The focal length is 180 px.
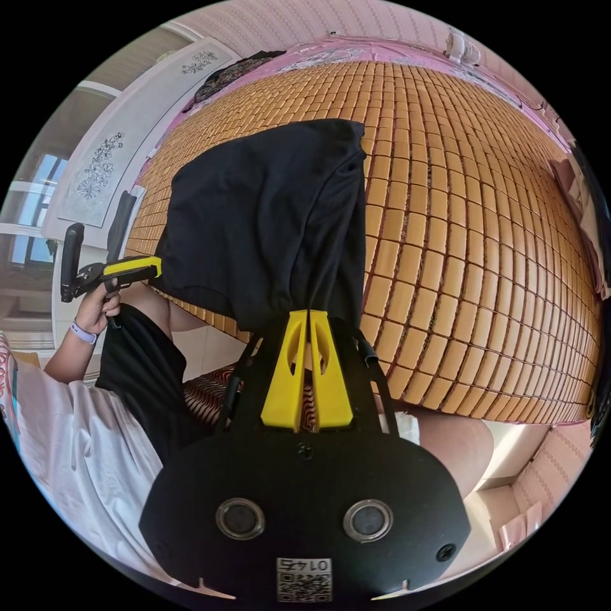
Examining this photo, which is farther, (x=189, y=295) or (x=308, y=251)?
(x=189, y=295)

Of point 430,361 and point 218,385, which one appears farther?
point 218,385

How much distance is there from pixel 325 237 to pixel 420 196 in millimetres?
119

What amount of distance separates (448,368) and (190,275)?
0.35m

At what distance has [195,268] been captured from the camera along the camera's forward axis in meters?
0.23

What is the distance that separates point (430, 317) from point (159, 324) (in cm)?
51.8

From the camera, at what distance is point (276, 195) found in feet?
0.61

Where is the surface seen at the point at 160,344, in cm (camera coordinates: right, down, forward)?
(-32.5, 7.6, 31.5)

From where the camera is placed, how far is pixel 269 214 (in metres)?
0.19

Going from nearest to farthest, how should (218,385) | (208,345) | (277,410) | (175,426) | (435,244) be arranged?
(277,410)
(435,244)
(175,426)
(218,385)
(208,345)

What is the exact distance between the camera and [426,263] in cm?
14.8

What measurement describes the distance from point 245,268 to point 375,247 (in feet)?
0.49

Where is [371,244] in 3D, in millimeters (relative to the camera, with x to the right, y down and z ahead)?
(68, -69, 170)

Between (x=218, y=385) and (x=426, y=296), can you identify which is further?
(x=218, y=385)

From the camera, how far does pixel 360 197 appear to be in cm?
16.7

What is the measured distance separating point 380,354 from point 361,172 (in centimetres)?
20.5

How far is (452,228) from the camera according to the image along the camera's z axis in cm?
13.6

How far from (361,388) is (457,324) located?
144 millimetres

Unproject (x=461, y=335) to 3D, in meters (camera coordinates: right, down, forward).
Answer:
(0.153, 0.024, 0.134)

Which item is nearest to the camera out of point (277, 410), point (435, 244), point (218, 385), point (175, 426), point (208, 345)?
point (277, 410)

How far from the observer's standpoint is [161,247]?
27.8 cm

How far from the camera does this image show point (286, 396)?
0.07 m

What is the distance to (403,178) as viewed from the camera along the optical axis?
15.3 centimetres
